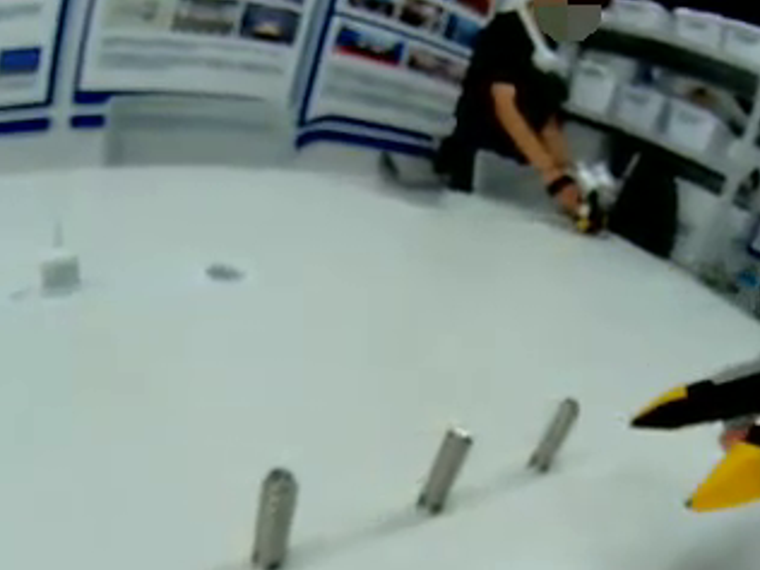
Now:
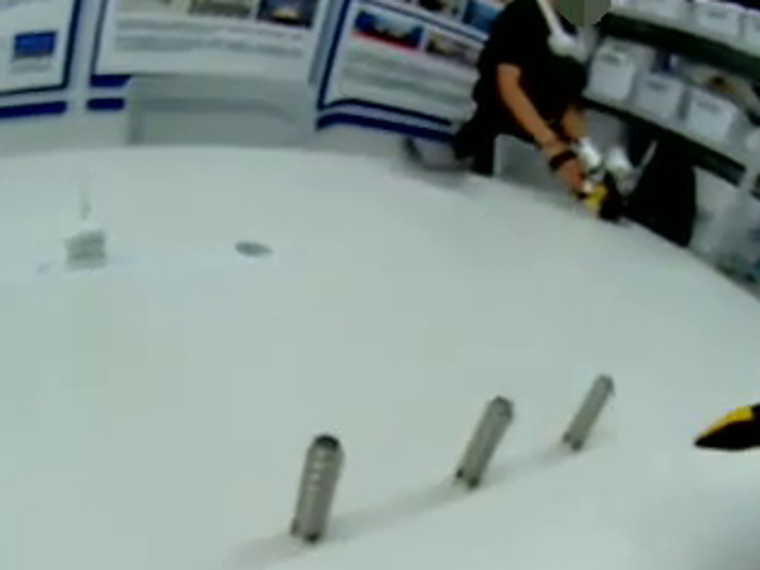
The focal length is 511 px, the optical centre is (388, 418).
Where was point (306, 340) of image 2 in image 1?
[274, 366]
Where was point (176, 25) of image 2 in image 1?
[159, 42]
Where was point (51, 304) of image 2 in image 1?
[25, 331]
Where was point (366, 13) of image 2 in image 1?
[348, 28]
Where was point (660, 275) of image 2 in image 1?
[636, 288]
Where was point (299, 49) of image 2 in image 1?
[280, 65]
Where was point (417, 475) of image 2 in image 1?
[378, 501]
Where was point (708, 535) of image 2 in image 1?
[679, 554]
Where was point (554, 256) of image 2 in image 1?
[530, 272]
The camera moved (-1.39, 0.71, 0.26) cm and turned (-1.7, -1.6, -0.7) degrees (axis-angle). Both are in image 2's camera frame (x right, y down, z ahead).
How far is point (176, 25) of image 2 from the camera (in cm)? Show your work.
In image 1: (159, 42)
Lens distortion: too large to triangulate
Depth by eye ~ 141.9 cm
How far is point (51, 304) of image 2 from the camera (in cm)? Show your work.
In image 1: (25, 331)
Lens distortion: too large to triangulate
Depth by eye ~ 33.0 cm
